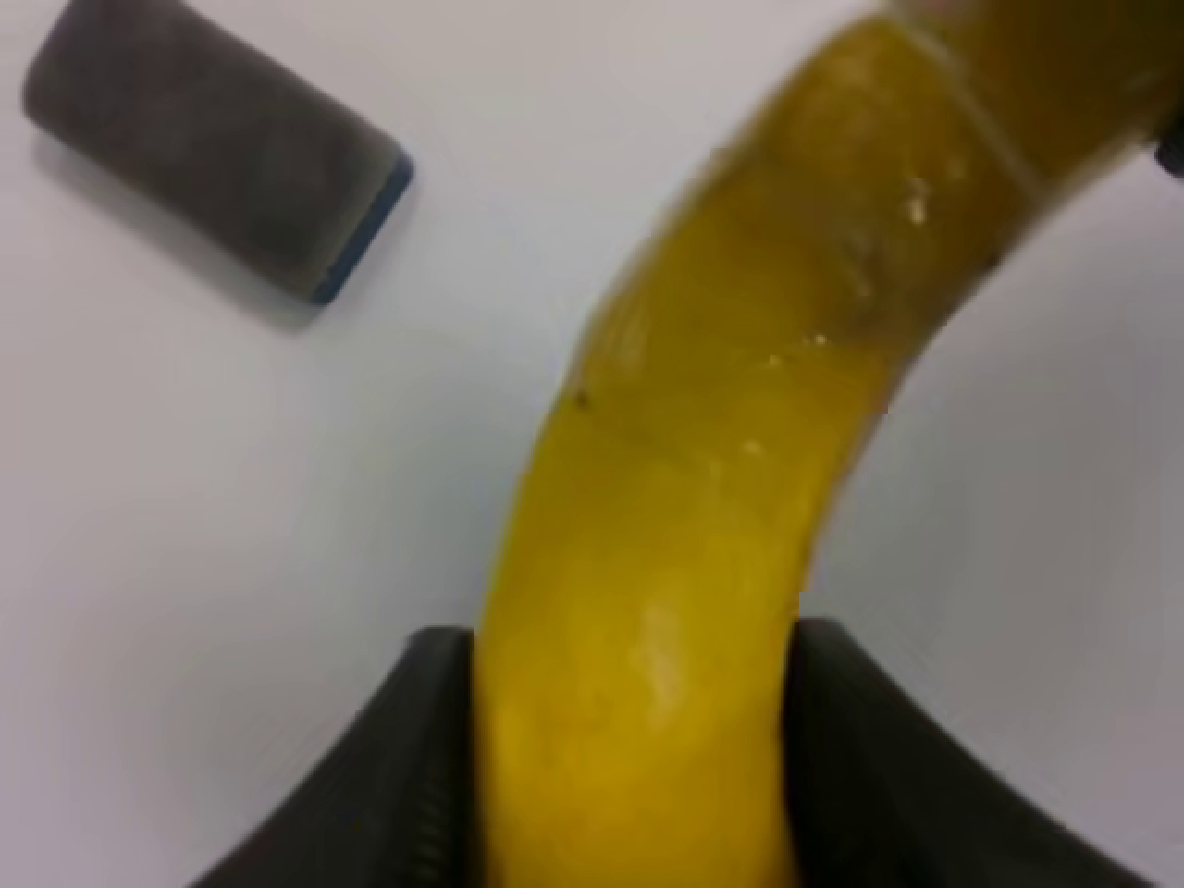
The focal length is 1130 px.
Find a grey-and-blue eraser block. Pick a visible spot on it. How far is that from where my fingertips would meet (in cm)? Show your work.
Where the fingertips would meet: at (632, 708), depth ≈ 12.0 cm
Grey-and-blue eraser block: at (141, 84), depth ≈ 33.8 cm
Ahead = object depth − fingertip depth = 33.8 − 12.0 = 21.8 cm
Right of the fingertips ≈ -13.9 cm
Down from the fingertips ≈ -13.5 cm
Distance = √(ahead² + right² + down²) = √(21.8² + (-13.9)² + (-13.5)²) = 29.2 cm
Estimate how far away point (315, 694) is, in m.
0.328
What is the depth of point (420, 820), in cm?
8.9
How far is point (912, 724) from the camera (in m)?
0.094
